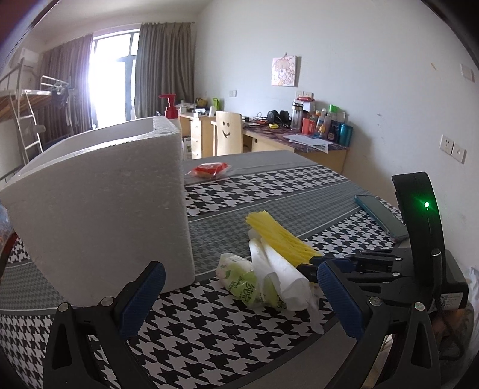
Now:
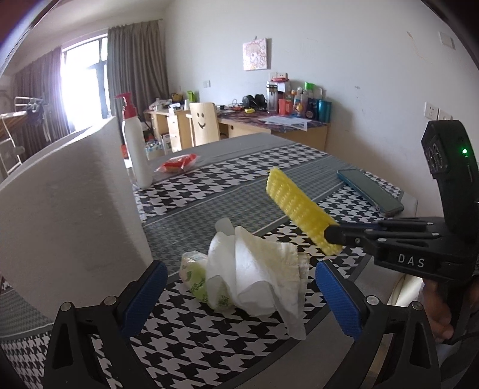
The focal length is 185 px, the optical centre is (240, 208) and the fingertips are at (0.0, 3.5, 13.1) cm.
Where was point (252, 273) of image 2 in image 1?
[290, 275]
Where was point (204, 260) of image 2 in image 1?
[242, 261]
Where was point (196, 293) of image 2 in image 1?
[234, 290]
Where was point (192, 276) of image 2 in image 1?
[230, 274]
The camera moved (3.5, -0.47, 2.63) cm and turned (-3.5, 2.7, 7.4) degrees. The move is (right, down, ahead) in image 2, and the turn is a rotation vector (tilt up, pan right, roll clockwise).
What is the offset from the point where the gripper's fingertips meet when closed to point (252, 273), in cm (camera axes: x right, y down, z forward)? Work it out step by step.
Match in image 1: (290, 275)
Lens distortion: too large to triangulate
Depth by eye ~ 11.7 cm
Right of the camera ~ 0.7 cm
Down from the camera ~ 4.3 cm
From the fingertips = (right, down, depth) - fingertips = (0.7, 4.3, 11.7) - (0.0, 3.5, 13.1) = (0.7, 0.8, -1.4) cm
Between the fingers? yes
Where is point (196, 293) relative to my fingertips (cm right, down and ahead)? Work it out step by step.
Match in image 1: (234, 290)
Lens distortion: too large to triangulate
Depth by eye ~ 15.0 cm
Right of the camera ~ -4.0 cm
Down from the camera ~ 7.7 cm
From the fingertips = (right, down, depth) - fingertips = (-4.0, 7.7, 15.0) - (0.0, 3.5, 13.1) = (-4.0, 4.2, 1.9) cm
Between the fingers? no
